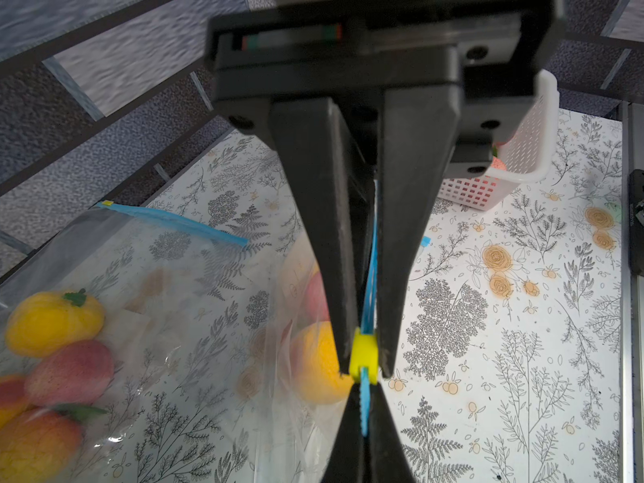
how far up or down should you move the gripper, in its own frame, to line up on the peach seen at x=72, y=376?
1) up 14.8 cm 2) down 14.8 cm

2

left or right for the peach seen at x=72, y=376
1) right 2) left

2

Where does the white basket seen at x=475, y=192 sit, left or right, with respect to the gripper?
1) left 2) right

2

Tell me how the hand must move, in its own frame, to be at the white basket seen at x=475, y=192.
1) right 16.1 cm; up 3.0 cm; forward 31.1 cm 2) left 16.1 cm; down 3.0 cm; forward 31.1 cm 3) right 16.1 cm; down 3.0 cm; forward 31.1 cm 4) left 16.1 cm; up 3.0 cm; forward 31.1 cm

3

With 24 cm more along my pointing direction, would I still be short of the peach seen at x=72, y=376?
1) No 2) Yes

1

